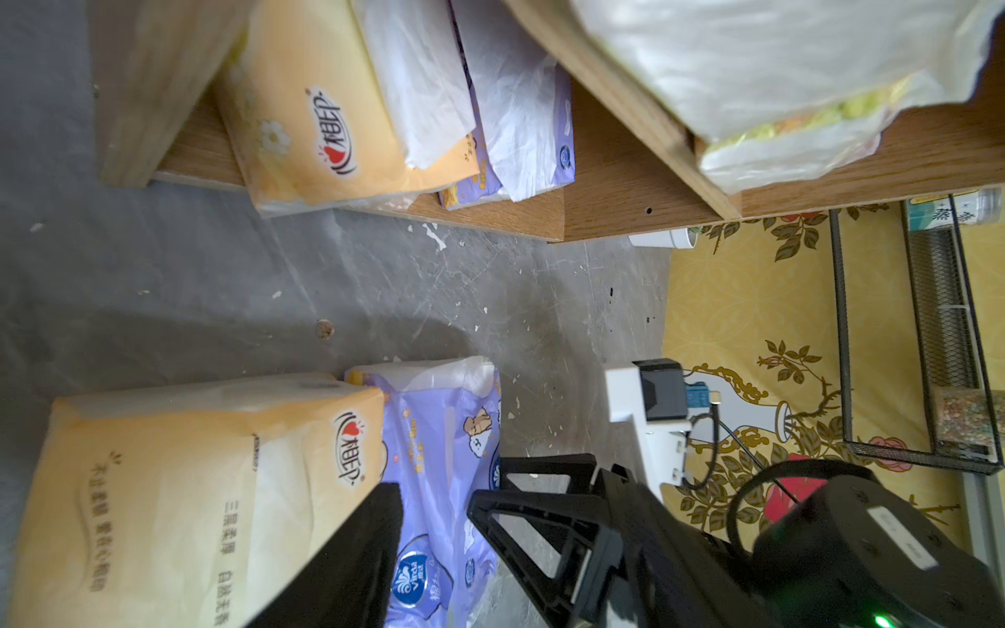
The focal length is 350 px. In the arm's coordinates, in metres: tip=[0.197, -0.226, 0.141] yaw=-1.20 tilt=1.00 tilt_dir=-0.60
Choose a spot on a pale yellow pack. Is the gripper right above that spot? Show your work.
Pale yellow pack: at (319, 153)
Spot straight below the gripper: (346, 438)
Offset right in the image ≈ -0.019 m
Offset up in the image ≈ 0.102 m
Image right, in the arm's axes = (cos(yaw), sin(yaw)) = (cos(-1.20), sin(-1.20)) = (0.362, -0.932)
Image up, in the arm's axes = (-sin(yaw), cos(yaw)) = (0.932, 0.362)
Move = offset right · image right + offset up · image up = -0.019 · (0.362, -0.932) + 0.102 · (0.932, 0.362) = (0.088, 0.055) m
New position = tip + move = (0.197, -0.226) + (0.088, 0.055) = (0.285, -0.171) m
Length of the move = √(0.088² + 0.055²) = 0.104 m
Lined up (within 0.02 m)? 0.104 ≥ 0.02, so no
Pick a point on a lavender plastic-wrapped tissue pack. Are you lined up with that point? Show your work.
Lavender plastic-wrapped tissue pack: at (441, 397)
Spot straight below the gripper: (346, 438)
Offset right in the image ≈ 0.058 m
Offset up in the image ≈ 0.005 m
Image right, in the arm's axes = (cos(yaw), sin(yaw)) = (cos(-1.20), sin(-1.20)) = (0.362, -0.932)
Image up, in the arm's axes = (-sin(yaw), cos(yaw)) = (0.932, 0.362)
Move = offset right · image right + offset up · image up = 0.058 · (0.362, -0.932) + 0.005 · (0.932, 0.362) = (0.026, -0.052) m
New position = tip + move = (0.197, -0.226) + (0.026, -0.052) = (0.223, -0.278) m
Length of the move = √(0.026² + (-0.052)²) = 0.058 m
Lined up (within 0.02 m)? 0.058 ≥ 0.02, so no
